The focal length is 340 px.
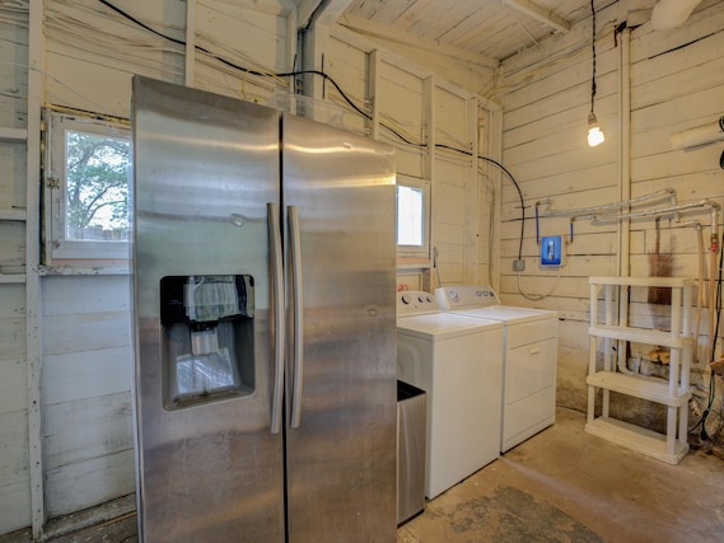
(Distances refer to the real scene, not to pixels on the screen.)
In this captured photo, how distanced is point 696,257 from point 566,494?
173 cm

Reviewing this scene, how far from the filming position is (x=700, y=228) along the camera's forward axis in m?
2.18

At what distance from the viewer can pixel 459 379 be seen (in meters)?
1.90

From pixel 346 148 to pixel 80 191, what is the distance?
1297 millimetres

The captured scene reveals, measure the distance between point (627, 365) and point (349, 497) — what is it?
2419mm

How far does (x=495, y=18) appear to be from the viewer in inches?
104

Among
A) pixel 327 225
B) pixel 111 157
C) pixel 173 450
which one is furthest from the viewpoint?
pixel 111 157

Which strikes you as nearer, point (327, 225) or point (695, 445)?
point (327, 225)

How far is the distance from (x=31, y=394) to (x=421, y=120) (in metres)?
2.95

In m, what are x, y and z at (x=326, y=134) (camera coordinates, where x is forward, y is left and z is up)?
(1.28, 0.13, 0.51)

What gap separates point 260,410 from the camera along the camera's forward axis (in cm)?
115

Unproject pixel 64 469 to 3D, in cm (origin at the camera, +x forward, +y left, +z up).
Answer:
(162, 138, -92)

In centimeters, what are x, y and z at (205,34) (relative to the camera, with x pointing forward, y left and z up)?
(188, 85, 129)

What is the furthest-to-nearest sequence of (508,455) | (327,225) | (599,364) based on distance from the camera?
(599,364)
(508,455)
(327,225)

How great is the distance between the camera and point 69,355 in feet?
5.34

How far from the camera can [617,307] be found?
2.58 meters

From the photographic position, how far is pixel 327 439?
128 cm

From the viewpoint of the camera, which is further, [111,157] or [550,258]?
[550,258]

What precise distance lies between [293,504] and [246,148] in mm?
1227

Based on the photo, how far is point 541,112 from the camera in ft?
9.93

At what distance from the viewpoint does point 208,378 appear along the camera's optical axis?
118 cm

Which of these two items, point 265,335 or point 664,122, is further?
point 664,122

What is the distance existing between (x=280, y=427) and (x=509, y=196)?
2.98m
